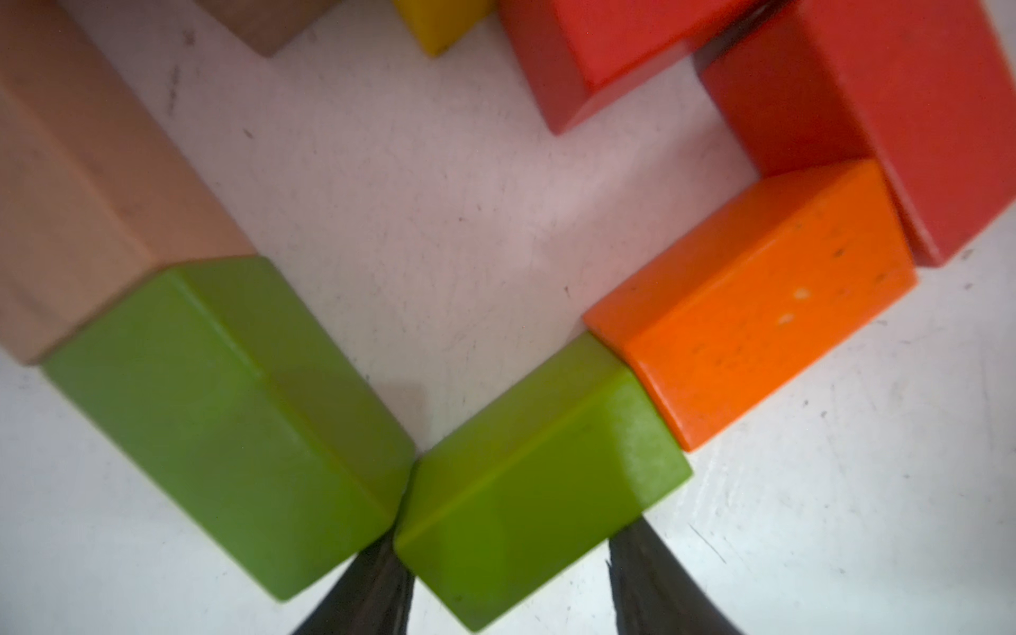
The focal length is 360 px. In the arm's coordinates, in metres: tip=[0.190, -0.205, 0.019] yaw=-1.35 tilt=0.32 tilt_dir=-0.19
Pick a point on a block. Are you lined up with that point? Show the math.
Block: at (209, 375)
Going straight down, the gripper lands at: (509, 513)
Gap right in the image ≈ -0.057 m
Gap up in the image ≈ 0.044 m
Image right, in the arm's axes = (cos(yaw), sin(yaw)) = (cos(-1.35), sin(-1.35)) = (0.219, -0.976)
Image up, in the arm's axes = (-sin(yaw), cos(yaw)) = (0.976, 0.219)
Move = gap right · image right + gap up · image up = -0.057 · (0.219, -0.976) + 0.044 · (0.976, 0.219) = (0.030, 0.065) m
Goal = tip + move = (0.190, -0.205) + (0.030, 0.065) = (0.220, -0.140) m
Length of the move = √(0.030² + 0.065²) = 0.072 m
Lined up (within 0.02 m)? 0.072 ≥ 0.02, so no
